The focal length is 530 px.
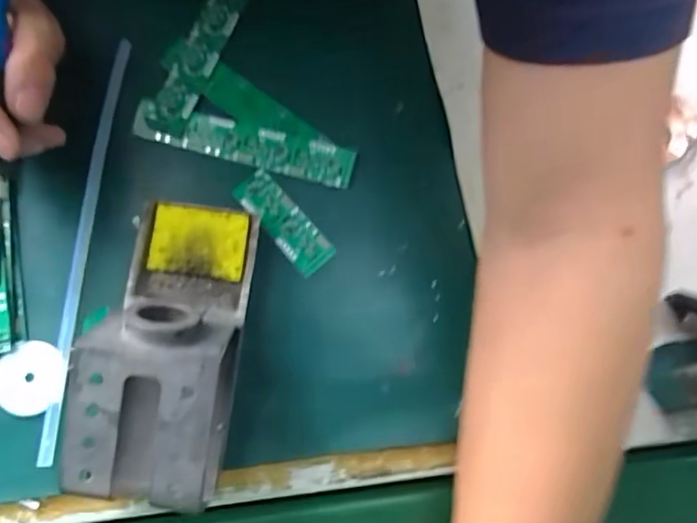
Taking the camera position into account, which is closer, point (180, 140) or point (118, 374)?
point (118, 374)

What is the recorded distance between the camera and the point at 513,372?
235 mm

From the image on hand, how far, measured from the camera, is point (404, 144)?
0.352m

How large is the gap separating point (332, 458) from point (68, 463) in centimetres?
14.1

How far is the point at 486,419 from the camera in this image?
24.6 cm

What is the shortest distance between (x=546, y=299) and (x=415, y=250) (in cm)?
11.9

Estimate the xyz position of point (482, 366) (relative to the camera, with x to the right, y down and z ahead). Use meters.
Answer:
(0.062, 0.049, 0.253)

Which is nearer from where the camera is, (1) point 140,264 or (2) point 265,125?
(1) point 140,264

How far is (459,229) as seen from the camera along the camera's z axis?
1.117ft

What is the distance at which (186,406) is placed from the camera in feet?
0.769

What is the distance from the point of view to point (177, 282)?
0.310 meters

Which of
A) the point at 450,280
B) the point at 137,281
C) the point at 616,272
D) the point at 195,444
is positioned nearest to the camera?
the point at 616,272

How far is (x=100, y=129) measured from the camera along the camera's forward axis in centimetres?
33.0

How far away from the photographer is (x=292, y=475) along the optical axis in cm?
29.9

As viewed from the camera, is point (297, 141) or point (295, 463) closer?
point (295, 463)

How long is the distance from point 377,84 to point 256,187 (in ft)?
0.377

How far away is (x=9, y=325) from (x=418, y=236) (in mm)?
251

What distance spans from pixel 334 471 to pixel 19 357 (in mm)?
195

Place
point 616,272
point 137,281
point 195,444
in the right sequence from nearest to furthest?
1. point 616,272
2. point 195,444
3. point 137,281

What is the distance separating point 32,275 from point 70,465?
0.133m

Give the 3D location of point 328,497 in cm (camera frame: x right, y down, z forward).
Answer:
(-1.3, 14.9, 33.4)

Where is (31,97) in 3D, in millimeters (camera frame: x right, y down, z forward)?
(-160, -83, 255)

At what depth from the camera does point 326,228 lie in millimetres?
333
